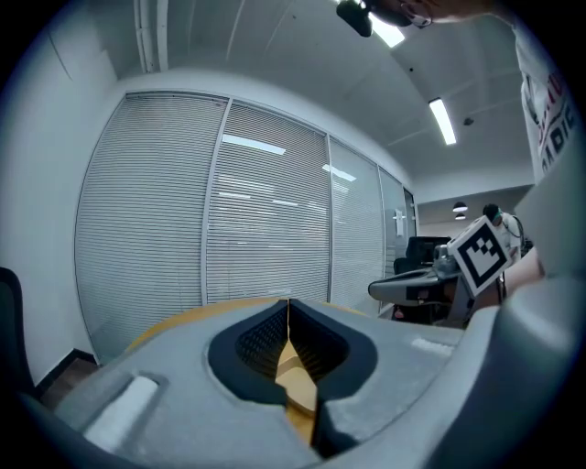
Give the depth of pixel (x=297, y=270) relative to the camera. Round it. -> 113 cm from the camera.
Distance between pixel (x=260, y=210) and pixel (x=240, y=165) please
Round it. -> Best guess: 38 cm.
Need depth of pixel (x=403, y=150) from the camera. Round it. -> I'd estimate 252 cm.
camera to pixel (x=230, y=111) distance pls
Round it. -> 91 cm, roughly.
